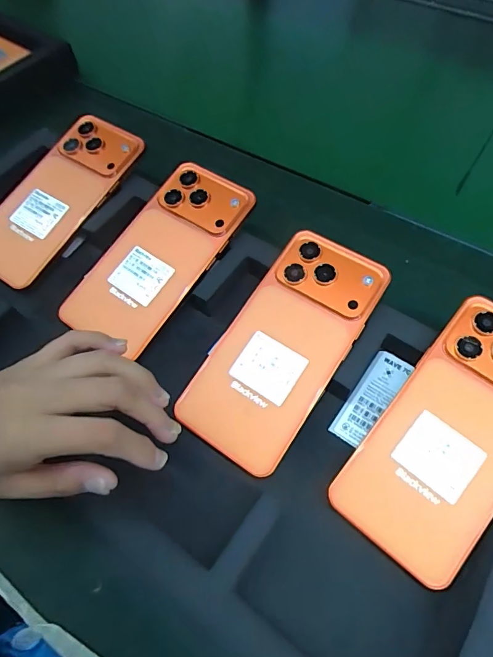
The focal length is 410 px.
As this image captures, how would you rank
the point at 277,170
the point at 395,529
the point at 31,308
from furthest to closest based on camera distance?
the point at 277,170, the point at 31,308, the point at 395,529

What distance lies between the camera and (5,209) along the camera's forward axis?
34.7 centimetres

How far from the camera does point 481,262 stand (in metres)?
0.32

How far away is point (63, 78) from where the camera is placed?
0.47 m

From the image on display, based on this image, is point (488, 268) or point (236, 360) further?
point (488, 268)

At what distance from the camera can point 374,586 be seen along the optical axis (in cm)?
22.0

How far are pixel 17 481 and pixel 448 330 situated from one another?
0.841 feet

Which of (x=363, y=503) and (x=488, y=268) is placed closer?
(x=363, y=503)

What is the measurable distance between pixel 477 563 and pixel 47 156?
43.1cm

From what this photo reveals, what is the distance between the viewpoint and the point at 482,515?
0.22 m

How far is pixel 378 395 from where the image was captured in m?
0.28

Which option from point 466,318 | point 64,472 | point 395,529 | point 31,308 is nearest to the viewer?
point 64,472

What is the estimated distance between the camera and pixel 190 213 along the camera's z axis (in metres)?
0.32

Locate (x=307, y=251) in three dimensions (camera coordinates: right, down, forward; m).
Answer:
(0.043, -0.055, 0.292)

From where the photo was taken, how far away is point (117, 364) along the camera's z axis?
0.21 metres

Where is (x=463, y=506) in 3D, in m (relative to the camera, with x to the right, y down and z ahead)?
(0.119, 0.098, 0.226)

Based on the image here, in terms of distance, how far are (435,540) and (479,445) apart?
0.06 meters

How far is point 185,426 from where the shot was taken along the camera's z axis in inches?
10.37

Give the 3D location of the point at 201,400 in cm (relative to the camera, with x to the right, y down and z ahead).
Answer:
(-2.9, 4.7, 26.7)

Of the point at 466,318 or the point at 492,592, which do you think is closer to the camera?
the point at 492,592

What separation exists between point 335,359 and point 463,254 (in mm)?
155

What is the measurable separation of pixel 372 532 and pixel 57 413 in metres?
0.18
